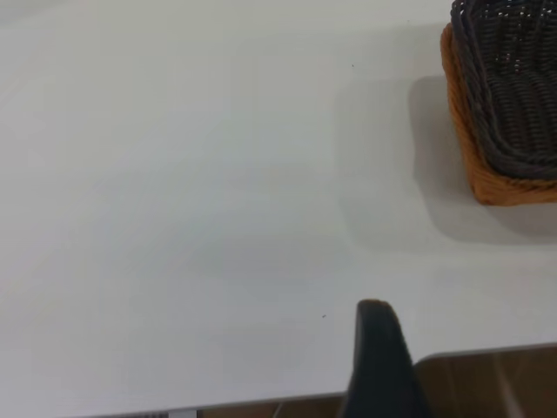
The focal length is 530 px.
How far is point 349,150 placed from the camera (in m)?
0.563

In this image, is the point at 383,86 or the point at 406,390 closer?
the point at 406,390

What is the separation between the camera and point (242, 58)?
0.618 m

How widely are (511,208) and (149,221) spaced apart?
1.172ft

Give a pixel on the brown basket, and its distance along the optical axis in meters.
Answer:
[473,157], 0.459 meters

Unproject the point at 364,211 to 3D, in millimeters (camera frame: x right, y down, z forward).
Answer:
(79, -4, 530)

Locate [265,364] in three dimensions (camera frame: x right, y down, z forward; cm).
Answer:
(-1.7, 12.9, 46.0)

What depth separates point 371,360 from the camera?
98 mm

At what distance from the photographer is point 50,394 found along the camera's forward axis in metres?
0.446

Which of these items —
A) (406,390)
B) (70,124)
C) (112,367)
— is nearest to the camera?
(406,390)

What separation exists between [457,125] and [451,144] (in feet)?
0.320

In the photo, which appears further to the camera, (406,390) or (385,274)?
(385,274)

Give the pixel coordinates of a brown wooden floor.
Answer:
(496, 383)

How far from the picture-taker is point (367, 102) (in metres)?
0.592

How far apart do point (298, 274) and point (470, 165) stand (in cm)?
18.2

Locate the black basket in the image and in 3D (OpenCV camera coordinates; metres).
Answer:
[513,88], at (0.231, -0.129, 0.544)

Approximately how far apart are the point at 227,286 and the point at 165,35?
1.064 ft

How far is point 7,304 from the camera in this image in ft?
1.579

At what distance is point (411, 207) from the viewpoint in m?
0.533

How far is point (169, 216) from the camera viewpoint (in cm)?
52.4
